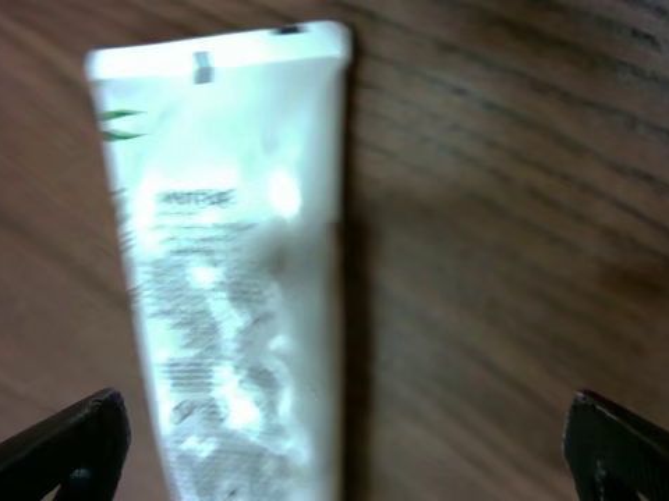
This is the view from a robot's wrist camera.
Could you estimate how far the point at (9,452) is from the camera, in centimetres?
About 6.7 cm.
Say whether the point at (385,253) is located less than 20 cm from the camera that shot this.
yes
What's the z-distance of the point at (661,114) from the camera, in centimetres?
Looks like 9.4 cm.
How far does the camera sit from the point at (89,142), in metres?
I'd say 0.152 m.
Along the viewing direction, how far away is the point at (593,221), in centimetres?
Estimated at 10.6 cm.
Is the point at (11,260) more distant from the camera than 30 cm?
no
